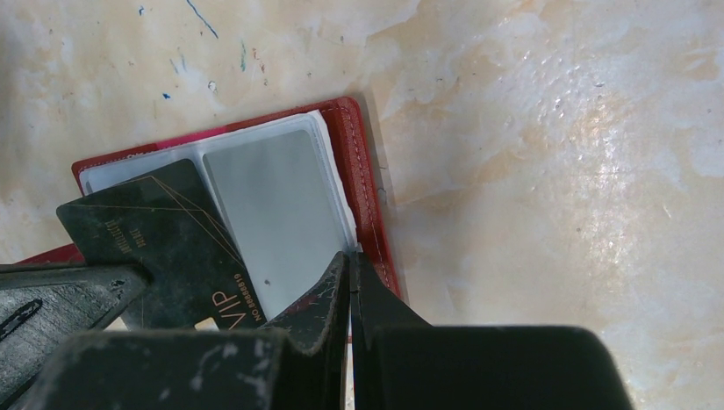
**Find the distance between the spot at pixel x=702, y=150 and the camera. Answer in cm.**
11.3 cm

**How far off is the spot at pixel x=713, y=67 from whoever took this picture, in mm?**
107 mm

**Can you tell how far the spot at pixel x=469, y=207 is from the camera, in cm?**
14.0 cm

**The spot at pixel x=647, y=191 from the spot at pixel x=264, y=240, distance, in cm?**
14.3 cm

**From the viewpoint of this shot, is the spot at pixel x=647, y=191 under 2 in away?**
No

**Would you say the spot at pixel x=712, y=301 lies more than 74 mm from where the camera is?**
Yes

